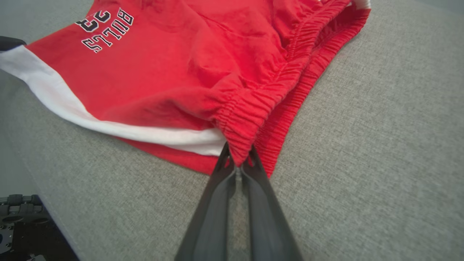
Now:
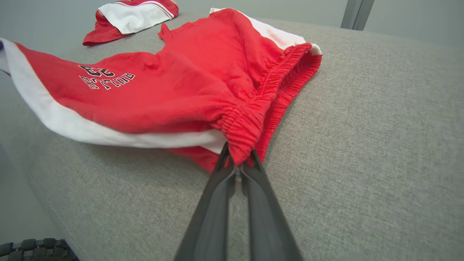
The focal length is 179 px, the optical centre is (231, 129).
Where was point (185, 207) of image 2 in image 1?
[180, 182]
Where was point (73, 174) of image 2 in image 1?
[49, 129]
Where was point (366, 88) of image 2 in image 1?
[418, 61]
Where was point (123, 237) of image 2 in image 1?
[101, 210]
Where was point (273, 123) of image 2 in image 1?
[303, 88]
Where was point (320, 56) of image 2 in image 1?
[368, 10]
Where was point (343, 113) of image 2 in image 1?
[390, 86]
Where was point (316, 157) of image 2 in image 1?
[354, 137]
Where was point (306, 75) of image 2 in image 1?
[347, 35]
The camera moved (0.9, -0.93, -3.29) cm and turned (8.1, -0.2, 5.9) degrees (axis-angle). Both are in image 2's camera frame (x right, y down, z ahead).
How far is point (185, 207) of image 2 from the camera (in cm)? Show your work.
Match in image 1: (180, 182)
Lens distortion: small
Corrected for the turn = (180, 182) rotated by (-8.1, 0.2, -5.9) degrees = (185, 216)
Disparity in y = 216 - 207 = 9 px, too small to triangulate
Depth by eye ≈ 13.3 cm
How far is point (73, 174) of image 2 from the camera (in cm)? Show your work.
Match in image 1: (49, 129)
Lens distortion: too large to triangulate
Depth by eye ≈ 17.1 cm
